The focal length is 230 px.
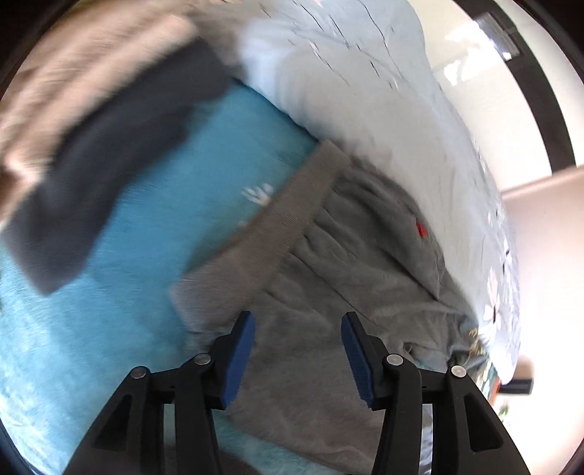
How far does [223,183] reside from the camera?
0.630 ft

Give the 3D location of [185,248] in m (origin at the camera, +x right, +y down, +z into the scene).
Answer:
(-0.088, -0.002, 0.168)

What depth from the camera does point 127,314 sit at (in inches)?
5.37

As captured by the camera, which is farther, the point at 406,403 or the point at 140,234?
the point at 140,234

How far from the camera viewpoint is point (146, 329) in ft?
0.465

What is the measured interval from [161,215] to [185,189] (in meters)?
0.031

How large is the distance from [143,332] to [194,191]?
0.126 m

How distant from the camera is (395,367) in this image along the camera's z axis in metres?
0.070

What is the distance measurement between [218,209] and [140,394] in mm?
159

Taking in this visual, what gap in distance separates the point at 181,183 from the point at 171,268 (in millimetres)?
74

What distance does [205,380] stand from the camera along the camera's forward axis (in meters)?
0.066

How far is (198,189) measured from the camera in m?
0.180

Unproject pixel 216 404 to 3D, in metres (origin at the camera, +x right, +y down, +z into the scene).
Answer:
(-0.026, 0.053, 0.061)

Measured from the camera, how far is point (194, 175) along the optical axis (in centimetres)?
18.0

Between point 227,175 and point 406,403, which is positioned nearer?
point 406,403

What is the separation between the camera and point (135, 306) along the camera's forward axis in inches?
5.55

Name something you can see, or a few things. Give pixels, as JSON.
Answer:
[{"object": "grey sweatshirt", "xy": [329, 263]}, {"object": "turquoise blanket", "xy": [110, 329]}]

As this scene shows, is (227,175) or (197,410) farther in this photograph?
(227,175)
